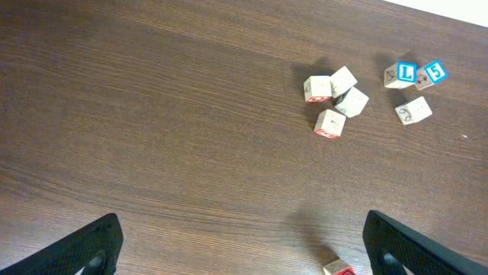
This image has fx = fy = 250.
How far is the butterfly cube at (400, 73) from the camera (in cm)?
38.9
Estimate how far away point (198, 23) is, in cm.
38.2
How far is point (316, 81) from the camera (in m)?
0.356
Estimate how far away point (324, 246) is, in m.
0.356
